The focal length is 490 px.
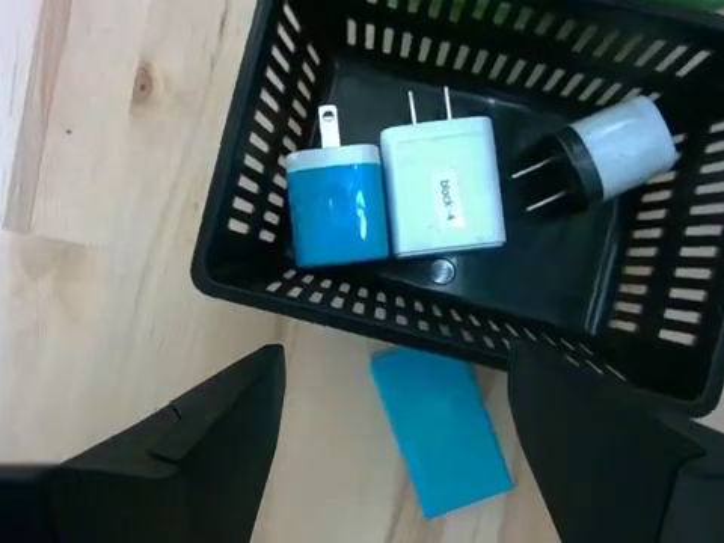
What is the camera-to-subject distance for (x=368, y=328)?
0.14m

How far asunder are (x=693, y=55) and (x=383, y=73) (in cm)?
10.2

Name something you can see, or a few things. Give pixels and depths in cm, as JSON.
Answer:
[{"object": "black basket", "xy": [684, 347], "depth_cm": 14.7}]

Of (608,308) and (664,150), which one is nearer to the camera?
(664,150)

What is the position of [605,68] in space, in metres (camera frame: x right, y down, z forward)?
(0.081, -0.068, 0.164)

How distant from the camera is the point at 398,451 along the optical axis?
192mm

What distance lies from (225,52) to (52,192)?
9.0 cm

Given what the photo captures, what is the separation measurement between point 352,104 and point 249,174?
61 millimetres

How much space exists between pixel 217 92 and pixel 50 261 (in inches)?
3.78

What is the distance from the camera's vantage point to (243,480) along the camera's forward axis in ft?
0.26

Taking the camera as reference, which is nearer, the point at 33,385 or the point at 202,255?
the point at 202,255

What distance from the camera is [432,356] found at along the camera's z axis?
17.6 centimetres

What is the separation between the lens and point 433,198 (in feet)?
0.53

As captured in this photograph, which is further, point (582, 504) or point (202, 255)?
point (202, 255)

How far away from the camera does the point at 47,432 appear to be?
193mm

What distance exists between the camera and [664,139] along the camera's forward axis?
160mm

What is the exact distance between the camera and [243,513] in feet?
0.26

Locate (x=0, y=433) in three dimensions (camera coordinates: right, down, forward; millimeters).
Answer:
(-147, 66, 194)
